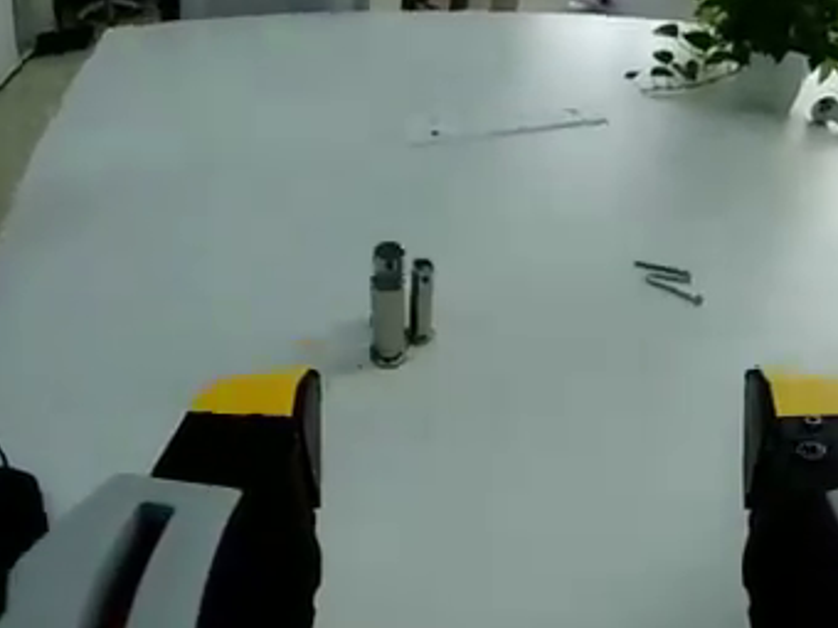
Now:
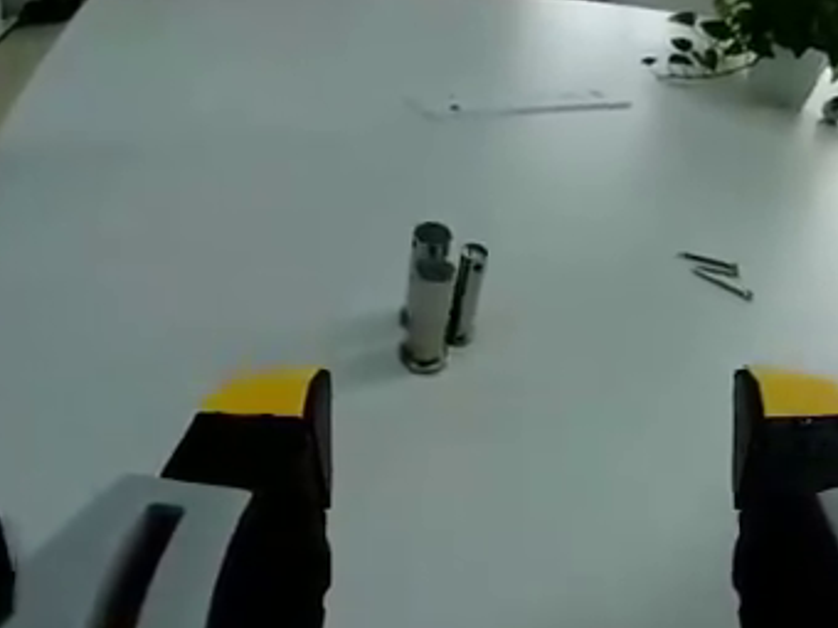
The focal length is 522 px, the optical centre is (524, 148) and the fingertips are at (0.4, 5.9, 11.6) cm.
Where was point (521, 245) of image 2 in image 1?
[487, 258]
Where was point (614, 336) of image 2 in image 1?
[569, 339]
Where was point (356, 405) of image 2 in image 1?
[337, 400]
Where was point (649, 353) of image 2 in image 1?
[601, 355]
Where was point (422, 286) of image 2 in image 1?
[380, 296]
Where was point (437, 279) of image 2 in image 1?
[392, 289]
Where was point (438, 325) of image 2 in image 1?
[398, 327]
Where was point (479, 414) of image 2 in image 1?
[442, 406]
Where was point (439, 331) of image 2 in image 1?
[400, 332]
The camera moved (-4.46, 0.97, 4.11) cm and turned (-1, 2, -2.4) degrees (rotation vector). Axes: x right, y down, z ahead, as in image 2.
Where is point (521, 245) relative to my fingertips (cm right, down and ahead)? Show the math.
In image 1: (487, 258)
Lens distortion: small
Without the rotation = (487, 258) rotated by (1, -2, 2.4) degrees = (464, 247)
Disparity in x = 464 - 521 = -57 px
Pixels from centre = 464 - 524 = -60 px
Depth = (focal length × move right - pixels from centre × move ahead) / disparity = (522 × (-4.46) - (-60) × 4.11) / (-57) = (-2328.12 - (-246.6)) / (-57) = -2081.52 / (-57) = 36.5 cm
Right of the camera = (x - centre x) × depth / focal length = (521 - 524) × 36.5 / 522 = -0.2 cm
Down from the camera = (y - centre y) × depth / focal length = (245 - 148) × 36.5 / 522 = 6.8 cm
Offset = (right, down, depth) - fingertips = (-0.2, 6.8, 36.5) - (0.4, 5.9, 11.6) = (-0.6, 0.9, 24.9) cm
Between the fingers? no
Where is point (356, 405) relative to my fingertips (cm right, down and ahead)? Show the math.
In image 1: (337, 400)
Lens distortion: too large to triangulate
Depth ≈ 22.0 cm
Right of the camera ≈ -8.1 cm
Down from the camera ≈ 12.4 cm
Offset = (right, down, depth) - fingertips = (-8.1, 12.4, 22.0) - (0.4, 5.9, 11.6) = (-8.5, 6.5, 10.4) cm
Between the fingers? no
